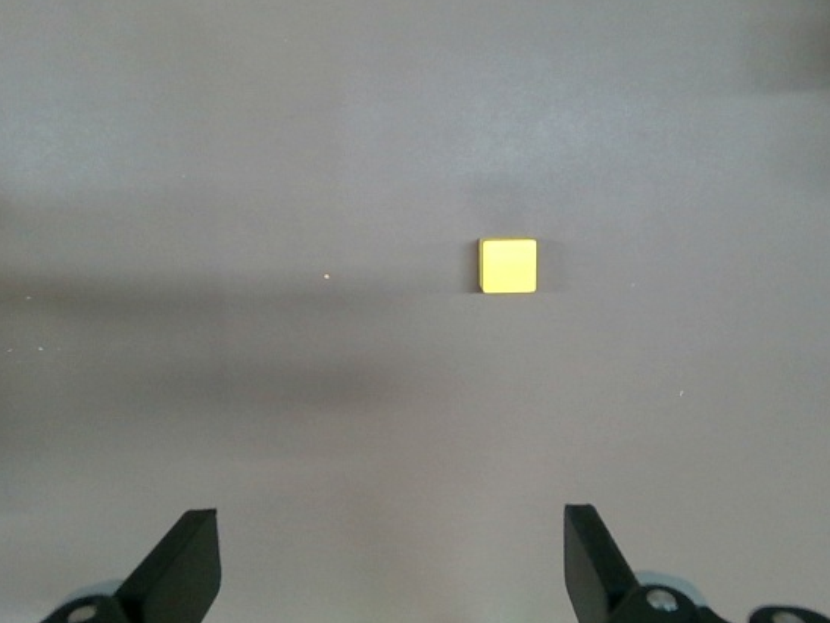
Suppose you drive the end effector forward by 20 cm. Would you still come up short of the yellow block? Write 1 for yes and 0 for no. 1
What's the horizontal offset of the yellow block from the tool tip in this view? 8.8 cm to the right
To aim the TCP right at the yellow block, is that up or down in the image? up
